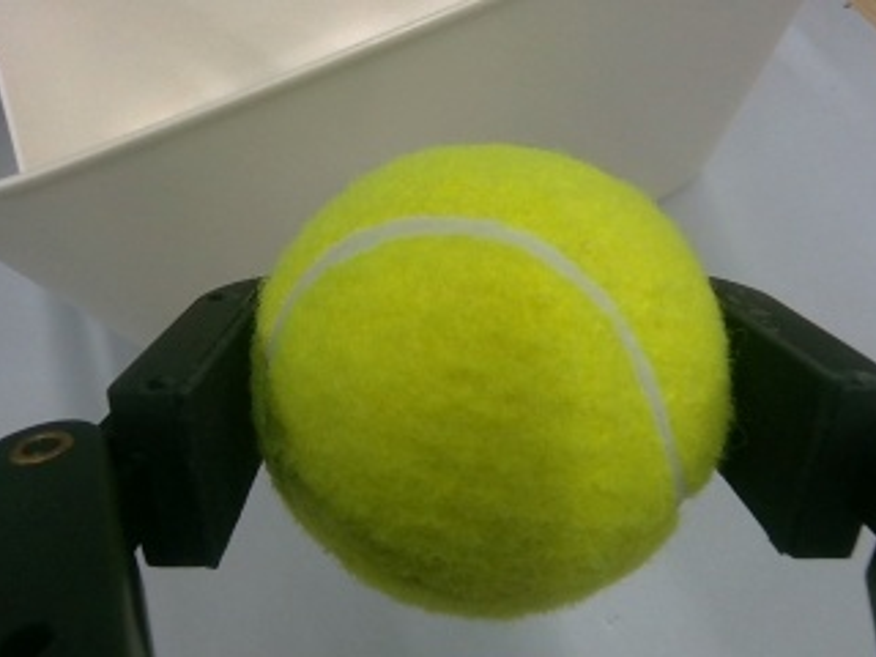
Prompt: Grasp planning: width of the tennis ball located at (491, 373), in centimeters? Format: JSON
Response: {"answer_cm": 6.5}

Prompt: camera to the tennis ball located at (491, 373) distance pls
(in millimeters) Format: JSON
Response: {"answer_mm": 68}

